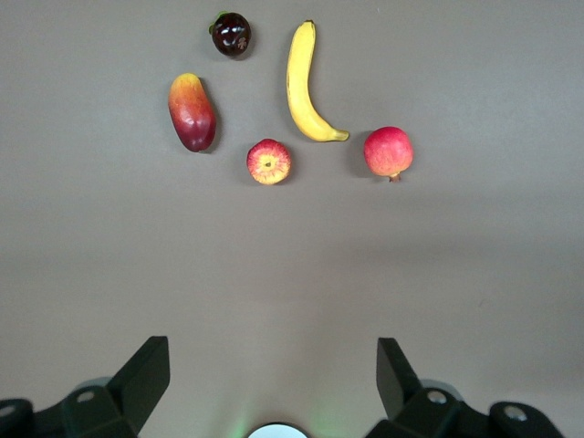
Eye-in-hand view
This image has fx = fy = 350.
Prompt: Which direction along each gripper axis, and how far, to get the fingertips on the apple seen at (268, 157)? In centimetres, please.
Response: You'd move 3.1 cm to the left, 13.0 cm up and 39.9 cm forward.

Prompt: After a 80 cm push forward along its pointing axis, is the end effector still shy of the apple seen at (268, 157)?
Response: no

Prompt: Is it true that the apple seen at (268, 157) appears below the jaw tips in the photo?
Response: No.

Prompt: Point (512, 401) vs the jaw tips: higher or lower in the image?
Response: In the image, point (512, 401) appears lower than the jaw tips.

